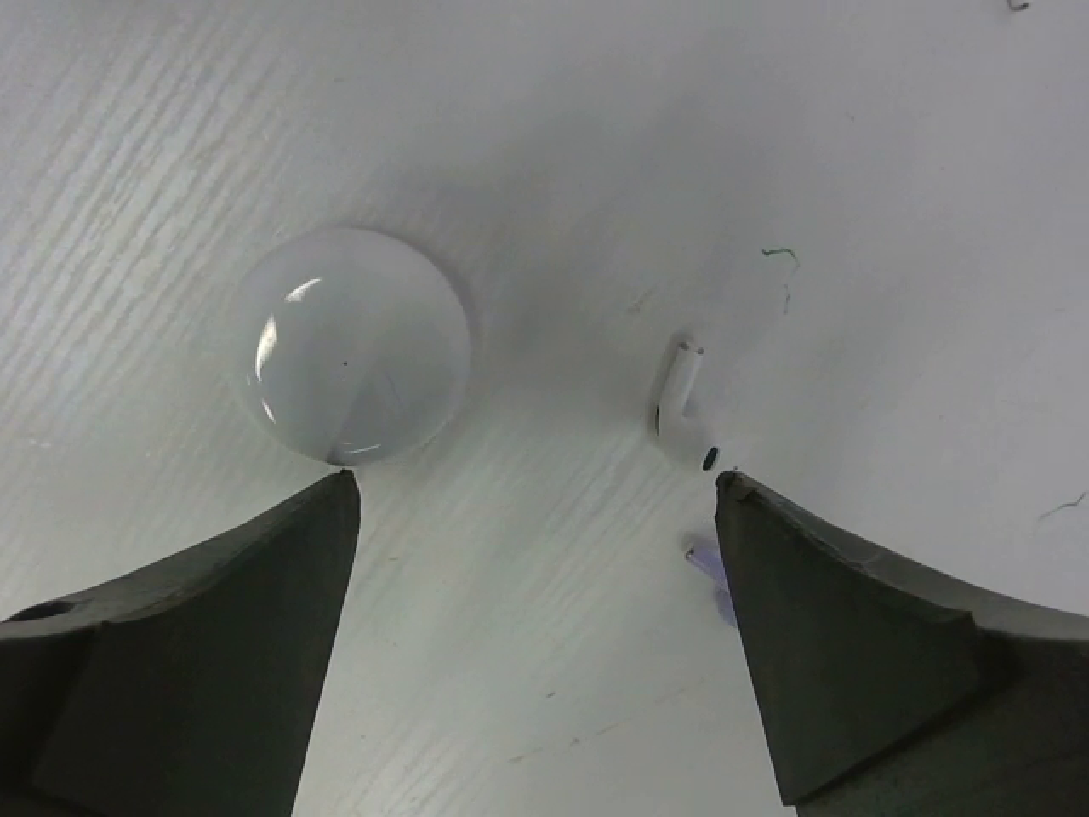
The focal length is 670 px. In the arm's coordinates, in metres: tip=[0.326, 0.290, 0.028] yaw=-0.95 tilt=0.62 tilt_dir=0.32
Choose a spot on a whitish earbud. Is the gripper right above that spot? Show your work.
Whitish earbud: at (686, 441)
Where the gripper would land: (522, 458)
Error right in the image ≈ 0.042 m
Error up in the image ≈ 0.003 m
Image right, in the arm's axes = (cos(yaw), sin(yaw)) = (cos(-0.95), sin(-0.95)) = (0.582, -0.813)
Image up, in the arm's axes = (-sin(yaw), cos(yaw)) = (0.813, 0.582)
Move = error right · image right + error up · image up = 0.042 · (0.582, -0.813) + 0.003 · (0.813, 0.582) = (0.027, -0.032) m
Goal = tip + move = (0.326, 0.290) + (0.027, -0.032) = (0.353, 0.258) m
Distance to move = √(0.027² + (-0.032)²) = 0.042 m
Lined up (within 0.02 m)? 0.042 ≥ 0.02, so no
